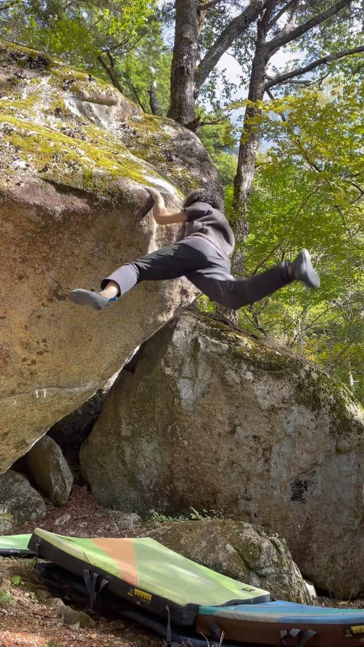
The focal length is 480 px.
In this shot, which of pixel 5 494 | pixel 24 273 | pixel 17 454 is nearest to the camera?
pixel 24 273

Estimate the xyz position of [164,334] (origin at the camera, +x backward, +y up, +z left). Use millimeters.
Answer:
(-7301, -173, 273)

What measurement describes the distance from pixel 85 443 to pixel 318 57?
11608 millimetres

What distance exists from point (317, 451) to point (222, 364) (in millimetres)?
1995

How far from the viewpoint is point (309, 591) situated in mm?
6551

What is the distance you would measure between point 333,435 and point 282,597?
2.81 m

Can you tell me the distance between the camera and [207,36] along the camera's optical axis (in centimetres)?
1261

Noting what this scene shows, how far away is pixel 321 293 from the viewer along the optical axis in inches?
421

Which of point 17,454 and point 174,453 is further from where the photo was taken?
point 174,453

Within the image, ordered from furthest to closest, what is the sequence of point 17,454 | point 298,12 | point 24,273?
point 298,12
point 17,454
point 24,273

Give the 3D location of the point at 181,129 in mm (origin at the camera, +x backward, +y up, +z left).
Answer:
(-5891, 2381, 3)

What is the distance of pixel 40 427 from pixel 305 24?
10.3m

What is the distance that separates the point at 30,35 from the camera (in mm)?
9695

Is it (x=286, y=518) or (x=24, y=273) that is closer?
(x=24, y=273)

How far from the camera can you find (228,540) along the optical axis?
546cm

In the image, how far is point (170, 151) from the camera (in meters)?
5.54

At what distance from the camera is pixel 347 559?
24.3 ft

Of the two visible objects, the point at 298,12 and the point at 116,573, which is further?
the point at 298,12

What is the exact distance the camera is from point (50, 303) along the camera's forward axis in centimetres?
431

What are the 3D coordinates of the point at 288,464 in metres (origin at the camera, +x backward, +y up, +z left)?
(-7.16, -2.11, -1.60)

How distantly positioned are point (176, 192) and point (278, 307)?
7.69 m

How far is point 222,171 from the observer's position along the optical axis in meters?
17.0

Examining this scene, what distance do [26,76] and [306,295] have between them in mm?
7706
